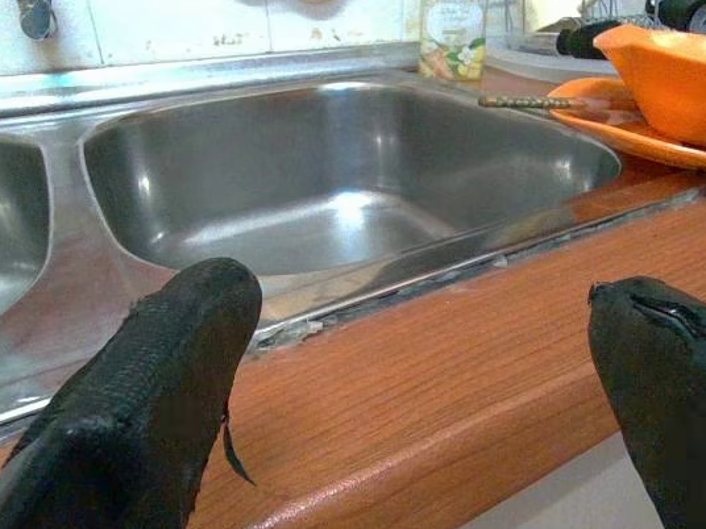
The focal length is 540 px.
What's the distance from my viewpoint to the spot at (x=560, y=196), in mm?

The camera is 429mm from the spot at (x=560, y=196).

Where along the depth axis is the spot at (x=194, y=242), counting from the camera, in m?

It's 0.564m away.

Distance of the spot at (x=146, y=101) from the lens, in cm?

Looks like 54.6cm.

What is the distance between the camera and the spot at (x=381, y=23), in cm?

The camera is 69.2cm from the spot at (x=381, y=23).

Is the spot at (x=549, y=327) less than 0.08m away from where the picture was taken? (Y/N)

N

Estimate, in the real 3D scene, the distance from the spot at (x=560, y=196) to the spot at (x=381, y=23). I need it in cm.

The distance is about 39.5cm.

